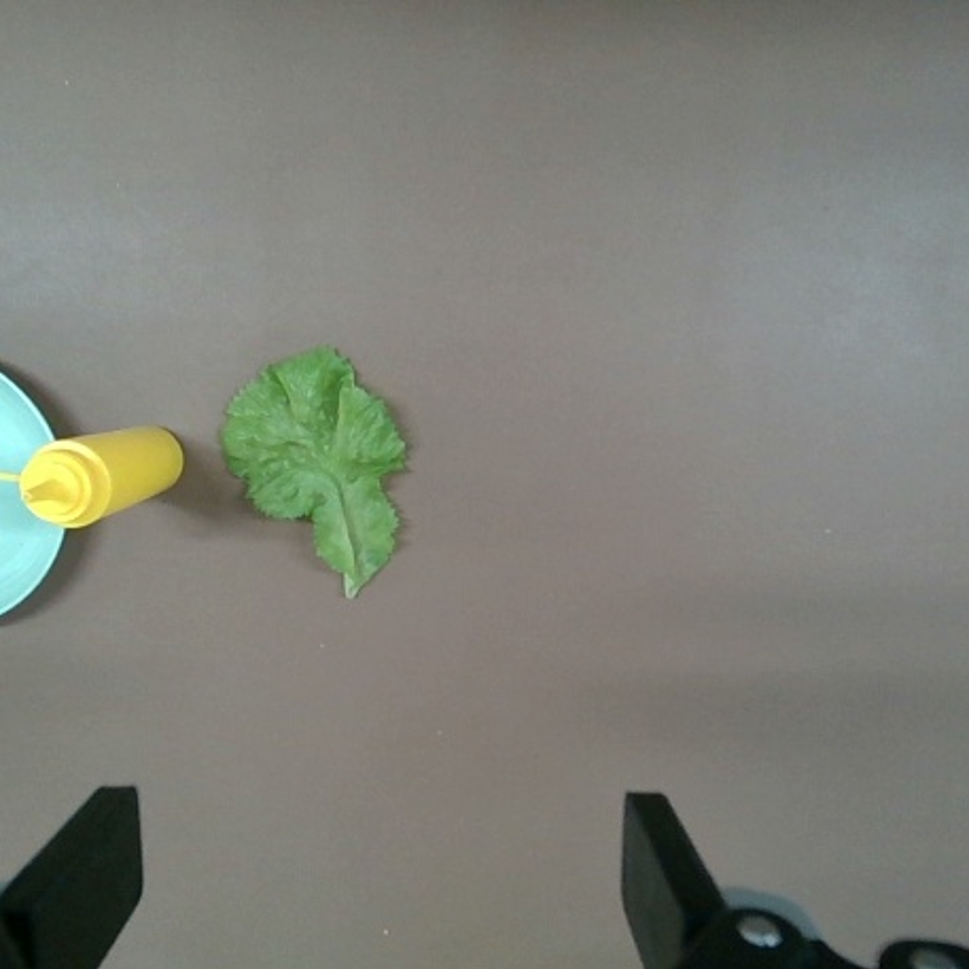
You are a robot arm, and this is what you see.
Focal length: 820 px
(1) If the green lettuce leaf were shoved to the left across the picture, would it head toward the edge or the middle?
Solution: The edge
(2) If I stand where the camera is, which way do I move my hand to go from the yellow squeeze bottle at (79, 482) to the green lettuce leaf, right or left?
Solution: Right
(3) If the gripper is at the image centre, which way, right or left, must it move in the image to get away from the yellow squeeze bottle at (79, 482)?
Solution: Right
